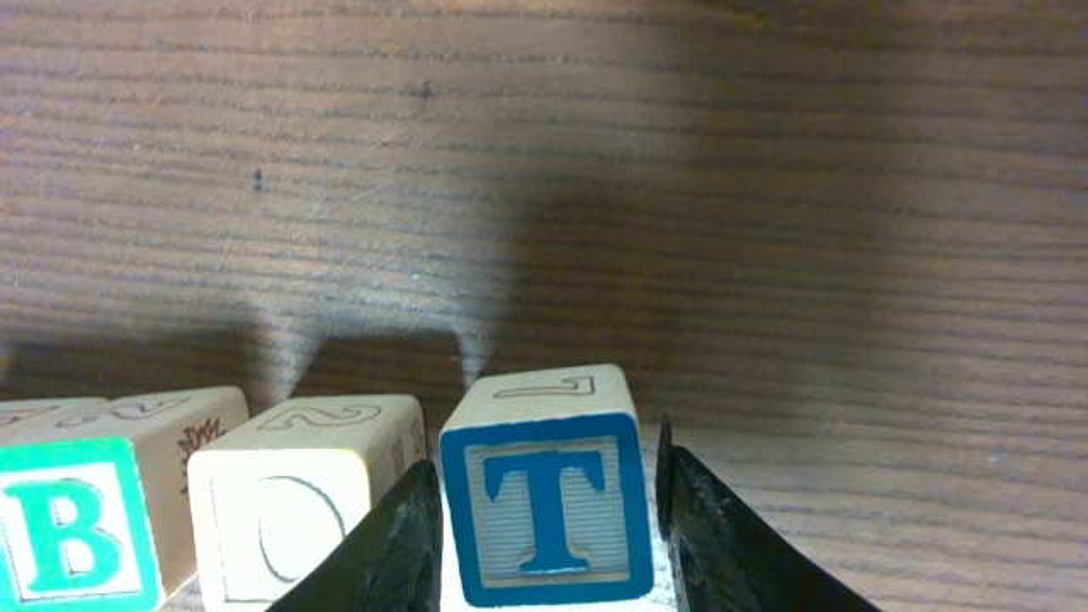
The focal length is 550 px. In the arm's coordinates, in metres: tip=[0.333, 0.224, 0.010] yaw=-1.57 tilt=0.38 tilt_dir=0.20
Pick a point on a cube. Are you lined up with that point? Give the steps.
Cube: pixel (96, 524)
Spot straight below the gripper: (537, 506)
Error right in the picture ≈ -0.071 m
Error up in the picture ≈ -0.001 m
Picture right, in the arm's axes = (cos(yaw), sin(yaw)) = (cos(-1.57), sin(-1.57)) = (0.001, -1.000)
Picture up, in the arm's axes = (-sin(yaw), cos(yaw)) = (1.000, 0.001)
Move = error right · picture right + error up · picture up = -0.071 · (0.001, -1.000) + (-0.001) · (1.000, 0.001) = (-0.001, 0.071) m
New position = tip + move = (0.333, 0.224) + (-0.001, 0.071) = (0.332, 0.295) m
Distance to move = √((-0.001)² + 0.071²) = 0.071 m
Lined up (within 0.02 m)? 0.071 ≥ 0.02, so no
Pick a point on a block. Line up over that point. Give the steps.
Block: pixel (541, 459)
Spot straight below the gripper: (537, 506)
Error right in the picture ≈ 0.001 m
Error up in the picture ≈ 0.012 m
Picture right, in the arm's axes = (cos(yaw), sin(yaw)) = (cos(-1.57), sin(-1.57)) = (0.001, -1.000)
Picture up, in the arm's axes = (-sin(yaw), cos(yaw)) = (1.000, 0.001)
Move = error right · picture right + error up · picture up = 0.001 · (0.001, -1.000) + 0.012 · (1.000, 0.001) = (0.012, -0.001) m
New position = tip + move = (0.333, 0.224) + (0.012, -0.001) = (0.345, 0.223) m
Distance to move = √(0.012² + (-0.001)²) = 0.012 m
Lined up before moving (within 0.02 m)? 0.012 < 0.02, so yes
